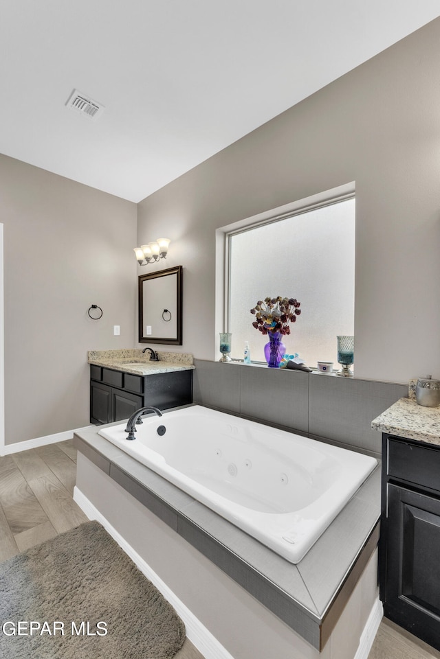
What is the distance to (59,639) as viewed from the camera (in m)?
1.16

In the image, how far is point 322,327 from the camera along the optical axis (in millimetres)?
2168

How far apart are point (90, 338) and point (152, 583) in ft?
8.29

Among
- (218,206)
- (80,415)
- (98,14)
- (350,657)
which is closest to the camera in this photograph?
(350,657)

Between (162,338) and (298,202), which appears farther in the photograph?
(162,338)

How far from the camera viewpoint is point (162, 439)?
2123mm

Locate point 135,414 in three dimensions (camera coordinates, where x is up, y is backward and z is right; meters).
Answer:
(-0.55, -1.94, -0.55)

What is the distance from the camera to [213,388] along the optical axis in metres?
2.64

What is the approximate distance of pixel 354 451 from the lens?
1.75 m

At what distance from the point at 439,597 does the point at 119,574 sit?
1338 mm

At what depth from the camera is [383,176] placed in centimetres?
170

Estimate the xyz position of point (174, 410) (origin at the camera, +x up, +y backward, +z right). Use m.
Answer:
(-0.67, -2.47, -0.37)

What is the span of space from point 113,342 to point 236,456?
86.2 inches

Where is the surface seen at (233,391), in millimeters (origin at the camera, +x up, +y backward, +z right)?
(-511, -2457, 110)

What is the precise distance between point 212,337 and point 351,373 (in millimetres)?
1245

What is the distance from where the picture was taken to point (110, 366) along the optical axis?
117 inches

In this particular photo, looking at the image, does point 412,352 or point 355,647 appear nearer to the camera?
point 355,647

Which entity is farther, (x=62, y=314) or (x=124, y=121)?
(x=62, y=314)

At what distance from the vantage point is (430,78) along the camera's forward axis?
5.09ft

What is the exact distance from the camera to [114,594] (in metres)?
1.33

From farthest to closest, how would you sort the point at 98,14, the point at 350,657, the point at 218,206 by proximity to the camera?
the point at 218,206, the point at 98,14, the point at 350,657

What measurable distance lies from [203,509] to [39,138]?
300 cm

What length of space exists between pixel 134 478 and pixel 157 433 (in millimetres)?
652
